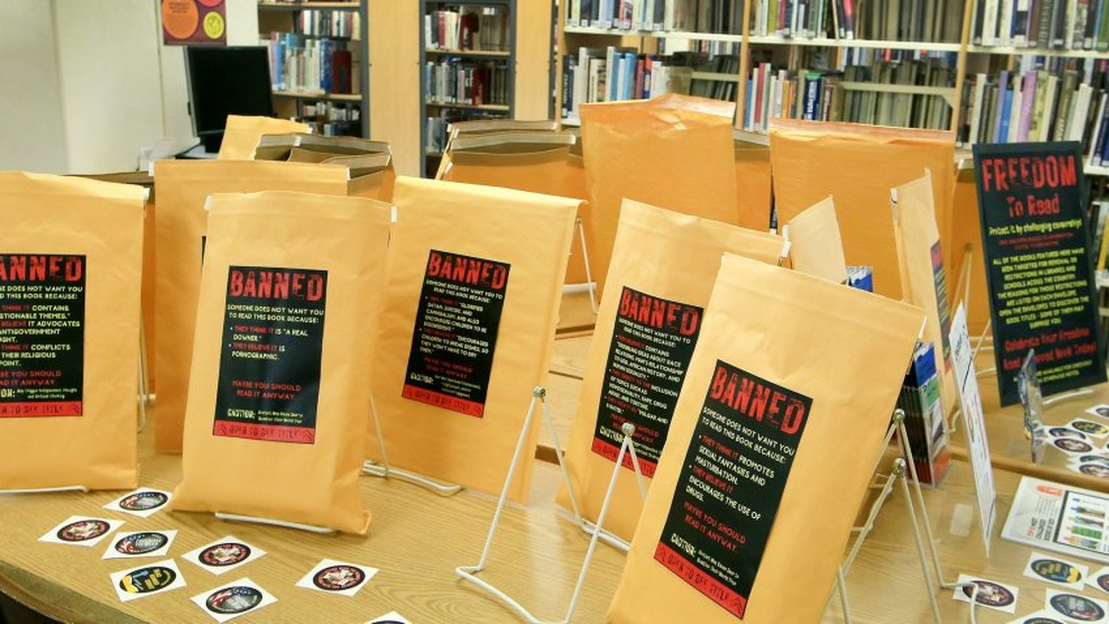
[INFO] the sealed paper package @ (285, 359) width, estimated (centimetres): 17
[INFO] the brown paper bag @ (645, 349) tip-to-tip length (centimetres): 31
[INFO] longest side of the sealed paper package @ (285, 359) (centimetres): 32
